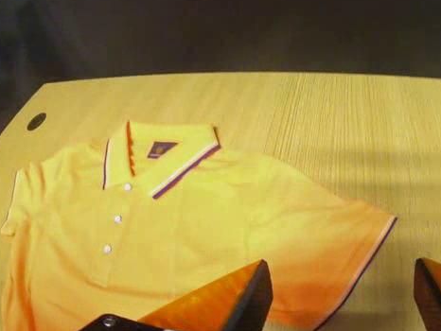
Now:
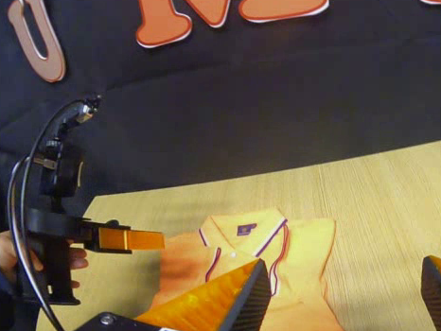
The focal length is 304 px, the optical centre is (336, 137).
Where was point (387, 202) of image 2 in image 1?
[375, 156]
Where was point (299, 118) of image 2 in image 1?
[279, 1]
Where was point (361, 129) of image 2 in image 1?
[371, 34]
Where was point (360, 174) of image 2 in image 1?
[351, 101]
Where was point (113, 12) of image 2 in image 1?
out of view
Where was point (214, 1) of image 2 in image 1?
out of view
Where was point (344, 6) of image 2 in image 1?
out of view
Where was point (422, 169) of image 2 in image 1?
out of view
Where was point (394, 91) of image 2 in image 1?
out of view
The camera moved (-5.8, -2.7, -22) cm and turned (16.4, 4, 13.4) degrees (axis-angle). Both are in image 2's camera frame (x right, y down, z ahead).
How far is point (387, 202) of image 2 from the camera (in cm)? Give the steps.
In image 1: (375, 156)
Lens distortion: too large to triangulate
Depth ≈ 54.2 cm
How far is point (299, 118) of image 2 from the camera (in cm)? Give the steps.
In image 1: (279, 1)
Lens distortion: too large to triangulate
Depth ≈ 60.5 cm
